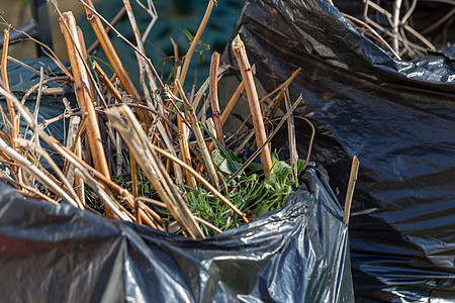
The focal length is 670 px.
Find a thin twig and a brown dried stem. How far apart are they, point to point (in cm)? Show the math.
Thin twig: pixel (351, 189), depth ≈ 106.2 cm
Brown dried stem: pixel (253, 102), depth ≈ 109.6 cm
Gap in the image plane ≈ 20.9 cm
Depth gap = 109.6 − 106.2 = 3.4 cm
Straight-line distance = √(gap in the image plane² + depth gap²) = √(20.9² + 3.4²) = 21.2 cm
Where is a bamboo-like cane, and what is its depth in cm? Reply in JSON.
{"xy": [84, 93], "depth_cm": 103.1}
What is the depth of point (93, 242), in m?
0.90
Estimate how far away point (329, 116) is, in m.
1.38
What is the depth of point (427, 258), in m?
1.32
